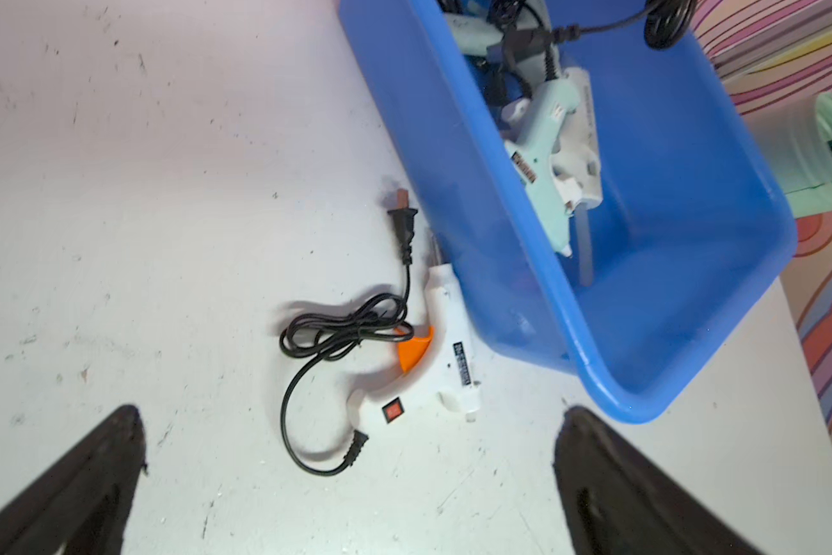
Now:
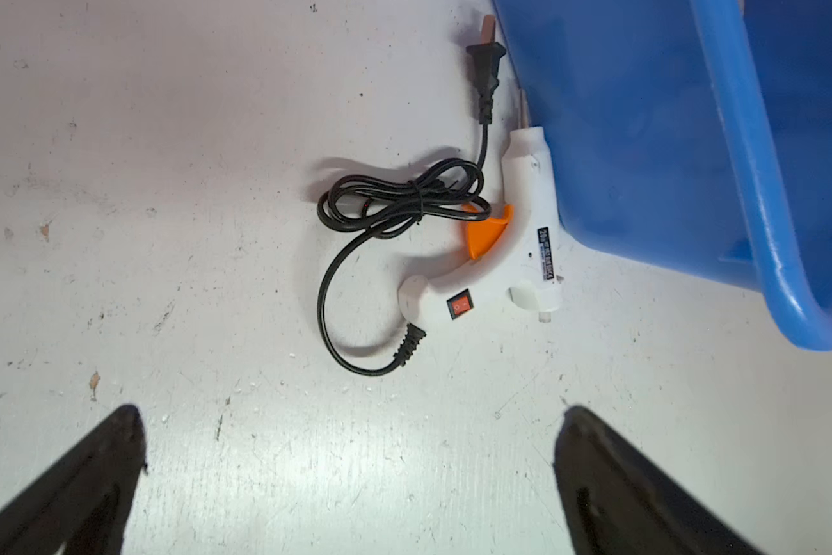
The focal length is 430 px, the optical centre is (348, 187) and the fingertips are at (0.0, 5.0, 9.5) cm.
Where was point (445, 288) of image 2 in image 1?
[380, 397]
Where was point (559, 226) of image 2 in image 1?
[473, 340]
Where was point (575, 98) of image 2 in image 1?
[474, 239]
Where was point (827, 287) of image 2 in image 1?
[645, 374]
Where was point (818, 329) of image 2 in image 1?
[627, 407]
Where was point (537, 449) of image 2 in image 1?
[479, 541]
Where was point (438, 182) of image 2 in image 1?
[372, 313]
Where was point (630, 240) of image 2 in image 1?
[535, 348]
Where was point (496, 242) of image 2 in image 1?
[422, 357]
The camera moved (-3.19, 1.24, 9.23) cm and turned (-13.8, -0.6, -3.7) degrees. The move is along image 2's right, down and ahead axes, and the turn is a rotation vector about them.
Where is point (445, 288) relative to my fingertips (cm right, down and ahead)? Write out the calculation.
Match in image 1: (380, 397)
Lens distortion: small
Without the rotation = (380, 397) rotated by (13.8, 0.6, 3.7) degrees = (372, 282)
Shift in x = 372 - 445 = -73 px
Pixels from centre = 372 - 348 = 24 px
Depth = (focal length * move right - pixels from centre * move ahead) / shift = (430 * (-3.19) - 24 * 9.23) / (-73) = (-1371.7 - 221.52) / (-73) = -1593.22 / (-73) = 21.8 cm
Right of the camera: about 4.9 cm
Down from the camera: about 4.8 cm
From the fingertips = (right, down, depth) - fingertips = (4.9, 4.8, 21.8) - (0.0, 5.0, 9.5) = (4.9, -0.2, 12.3) cm
Between the fingers? no
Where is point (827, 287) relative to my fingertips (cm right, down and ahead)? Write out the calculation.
Match in image 1: (645, 374)
Lens distortion: small
Without the rotation = (645, 374) rotated by (13.8, 0.6, 3.7) degrees = (621, 279)
Shift in x = 621 - 827 = -206 px
Pixels from centre = 621 - 348 = 273 px
Depth = (focal length * move right - pixels from centre * move ahead) / shift = (430 * (-3.19) - 273 * 9.23) / (-206) = (-1371.7 - 2519.79) / (-206) = -3891.49 / (-206) = 18.9 cm
Right of the camera: about 21.1 cm
Down from the camera: about 4.1 cm
From the fingertips = (right, down, depth) - fingertips = (21.1, 4.1, 18.9) - (0.0, 5.0, 9.5) = (21.1, -0.9, 9.4) cm
Between the fingers? no
